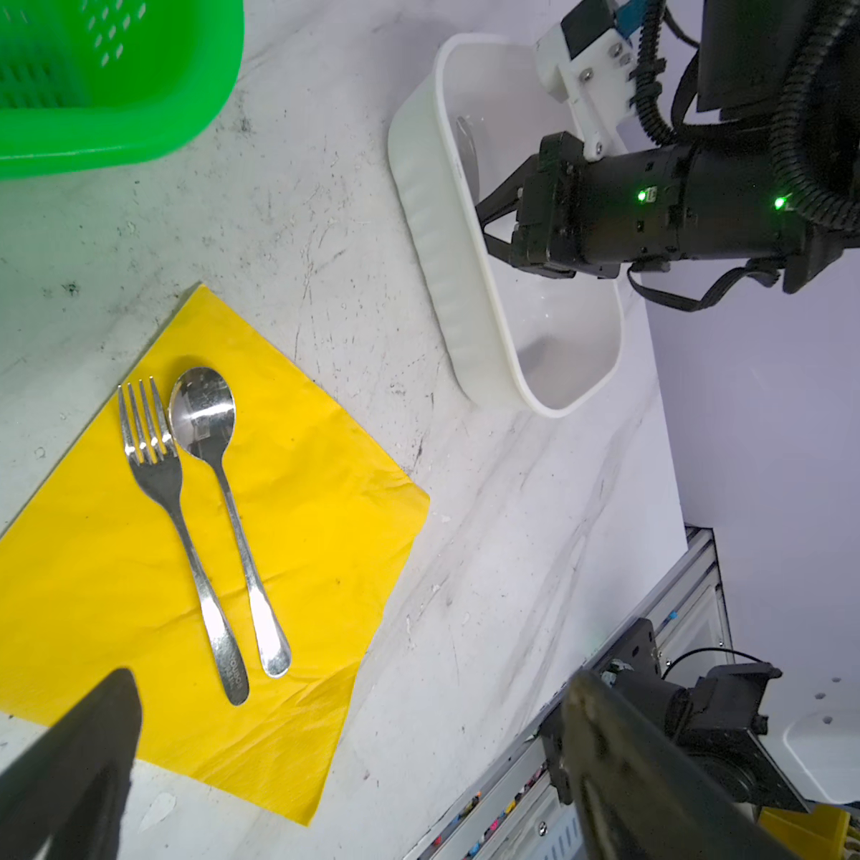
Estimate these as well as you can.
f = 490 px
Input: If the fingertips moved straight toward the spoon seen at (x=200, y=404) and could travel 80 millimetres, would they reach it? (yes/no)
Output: no
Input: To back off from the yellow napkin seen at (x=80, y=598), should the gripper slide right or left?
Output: right
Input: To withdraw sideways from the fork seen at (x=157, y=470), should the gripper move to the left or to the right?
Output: right
